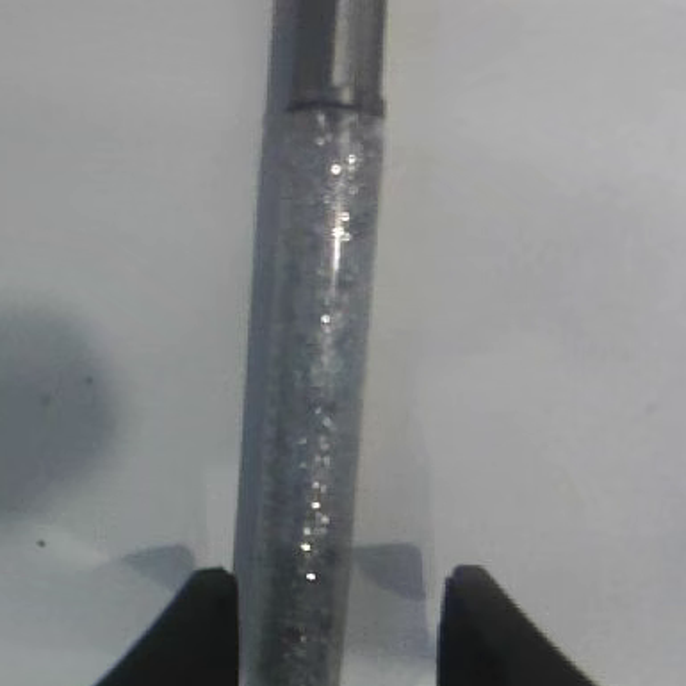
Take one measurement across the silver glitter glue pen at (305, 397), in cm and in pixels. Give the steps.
Real size ≈ 1.8 cm
Edge pixels: (247, 392), (362, 402)
Size in the image = √((362 − 247)² + (402 − 392)²) = 115 px
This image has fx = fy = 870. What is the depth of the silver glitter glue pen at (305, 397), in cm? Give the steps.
Distance from the camera = focal length × real size ÷ size in the image = 870 × 1.8 ÷ 115 = 13.6 cm
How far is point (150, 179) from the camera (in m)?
0.132
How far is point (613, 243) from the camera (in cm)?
12.9
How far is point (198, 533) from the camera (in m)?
0.136
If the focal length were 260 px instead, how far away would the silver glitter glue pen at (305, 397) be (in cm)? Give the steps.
Distance from the camera = focal length × real size ÷ size in the image = 260 × 1.8 ÷ 115 = 4.1 cm
